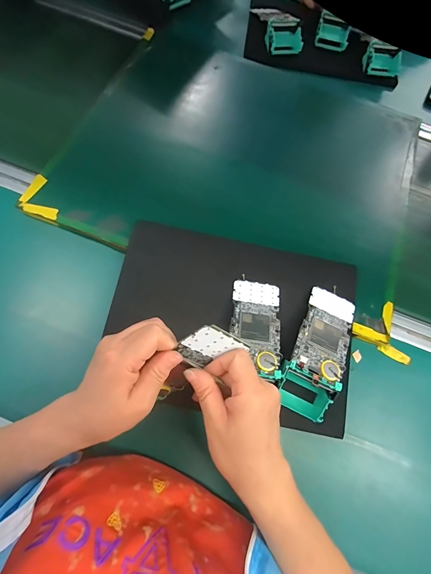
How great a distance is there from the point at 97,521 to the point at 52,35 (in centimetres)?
115.9

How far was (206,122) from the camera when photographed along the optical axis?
762 mm

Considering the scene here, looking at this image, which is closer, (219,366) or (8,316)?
(219,366)

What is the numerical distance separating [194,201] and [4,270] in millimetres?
971

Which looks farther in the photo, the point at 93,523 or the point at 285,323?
the point at 285,323

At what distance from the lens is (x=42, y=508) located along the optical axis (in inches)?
9.76

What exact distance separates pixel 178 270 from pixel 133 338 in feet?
0.63

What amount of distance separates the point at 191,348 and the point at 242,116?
709mm

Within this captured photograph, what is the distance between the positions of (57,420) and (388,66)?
2.904ft

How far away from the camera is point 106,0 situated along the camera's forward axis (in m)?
0.71

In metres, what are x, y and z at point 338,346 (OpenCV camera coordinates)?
(0.161, 0.077, 0.392)

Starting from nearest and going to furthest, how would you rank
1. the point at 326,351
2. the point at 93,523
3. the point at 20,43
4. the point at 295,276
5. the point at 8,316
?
the point at 93,523
the point at 326,351
the point at 295,276
the point at 20,43
the point at 8,316

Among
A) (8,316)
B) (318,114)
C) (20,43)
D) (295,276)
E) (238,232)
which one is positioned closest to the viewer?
(295,276)

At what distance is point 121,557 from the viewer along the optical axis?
0.23m

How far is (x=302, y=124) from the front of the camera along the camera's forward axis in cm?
77.9

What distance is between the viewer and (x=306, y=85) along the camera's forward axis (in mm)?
735

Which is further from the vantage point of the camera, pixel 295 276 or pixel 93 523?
pixel 295 276

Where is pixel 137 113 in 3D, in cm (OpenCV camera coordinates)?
(-17.7, -39.0, 67.4)

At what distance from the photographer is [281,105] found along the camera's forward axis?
76.4 centimetres

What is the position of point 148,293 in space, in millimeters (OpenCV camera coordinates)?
(-96, 10, 428)

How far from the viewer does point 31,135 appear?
1.08m

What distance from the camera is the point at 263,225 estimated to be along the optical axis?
28.22 inches

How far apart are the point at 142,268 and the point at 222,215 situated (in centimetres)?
30.0
